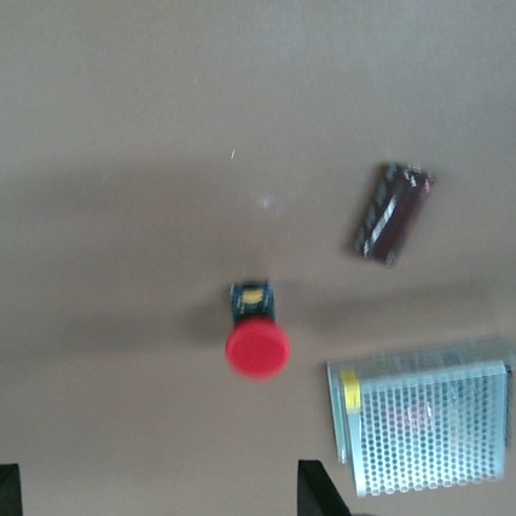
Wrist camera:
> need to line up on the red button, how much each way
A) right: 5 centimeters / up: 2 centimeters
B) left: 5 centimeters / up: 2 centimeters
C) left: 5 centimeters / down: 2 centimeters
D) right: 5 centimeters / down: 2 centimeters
A
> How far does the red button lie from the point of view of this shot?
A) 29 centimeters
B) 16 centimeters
A
